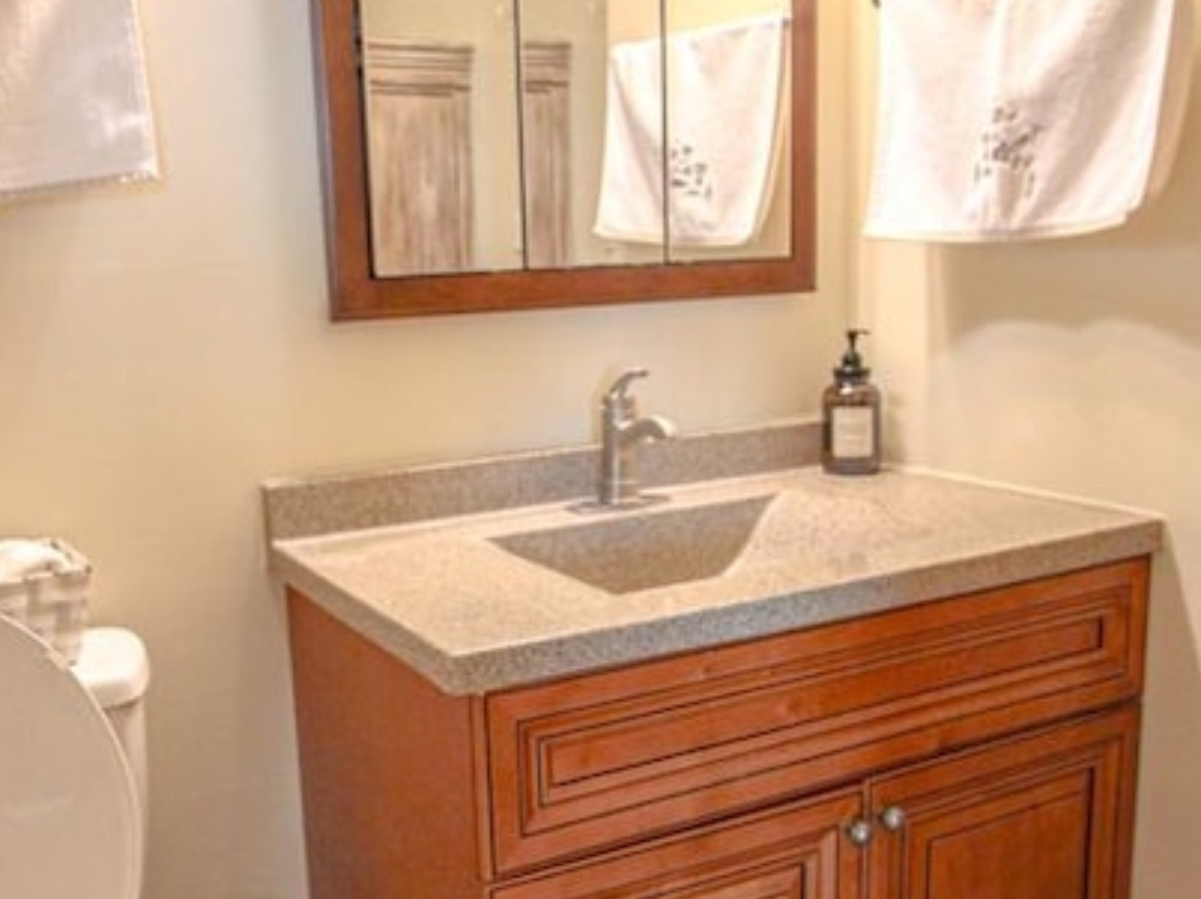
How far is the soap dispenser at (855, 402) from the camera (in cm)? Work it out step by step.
Edges: (852, 329), (851, 476)
Actual span: about 22.7 cm
Span in the image = sqrt((852 - 851)^2 + (476 - 329)^2) = 147 px
Focal length: about 1270 px
Distance = focal length * actual span / span in the image = 1270 * 22.7 / 147 = 196.1 cm
